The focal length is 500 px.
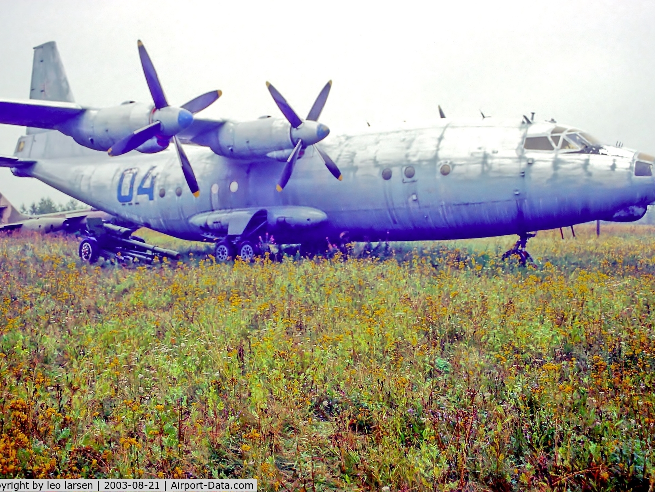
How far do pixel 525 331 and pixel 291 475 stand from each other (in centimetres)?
378

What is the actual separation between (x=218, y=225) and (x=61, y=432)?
39.0 feet

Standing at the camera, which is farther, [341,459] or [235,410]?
[235,410]

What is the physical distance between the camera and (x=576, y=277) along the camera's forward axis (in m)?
9.98

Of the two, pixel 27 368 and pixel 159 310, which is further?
pixel 159 310

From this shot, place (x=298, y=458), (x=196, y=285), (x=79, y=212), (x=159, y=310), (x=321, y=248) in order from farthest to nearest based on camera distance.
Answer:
1. (x=79, y=212)
2. (x=321, y=248)
3. (x=196, y=285)
4. (x=159, y=310)
5. (x=298, y=458)

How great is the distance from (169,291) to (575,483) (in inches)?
306

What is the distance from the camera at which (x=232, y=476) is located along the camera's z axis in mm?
3812

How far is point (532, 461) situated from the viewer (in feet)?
12.1

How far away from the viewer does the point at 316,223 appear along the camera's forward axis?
48.0 ft

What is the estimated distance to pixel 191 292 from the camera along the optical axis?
371 inches

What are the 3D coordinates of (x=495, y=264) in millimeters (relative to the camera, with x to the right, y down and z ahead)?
(4107, 450, 12064)

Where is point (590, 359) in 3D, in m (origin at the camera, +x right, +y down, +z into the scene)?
(2.93, 1.26, 5.48)

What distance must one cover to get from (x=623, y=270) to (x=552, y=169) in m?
2.78

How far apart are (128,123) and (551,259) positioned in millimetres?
11998

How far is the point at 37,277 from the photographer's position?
458 inches

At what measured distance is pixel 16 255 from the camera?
50.7ft

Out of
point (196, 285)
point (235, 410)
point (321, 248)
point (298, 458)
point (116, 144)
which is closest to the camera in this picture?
point (298, 458)

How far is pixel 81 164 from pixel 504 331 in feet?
60.9

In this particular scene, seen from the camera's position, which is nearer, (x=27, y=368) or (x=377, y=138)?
(x=27, y=368)

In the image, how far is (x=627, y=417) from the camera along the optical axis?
4.11m

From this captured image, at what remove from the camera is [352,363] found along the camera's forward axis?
5.57 metres

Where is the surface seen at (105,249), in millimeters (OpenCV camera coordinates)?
(-7243, 122, 16361)
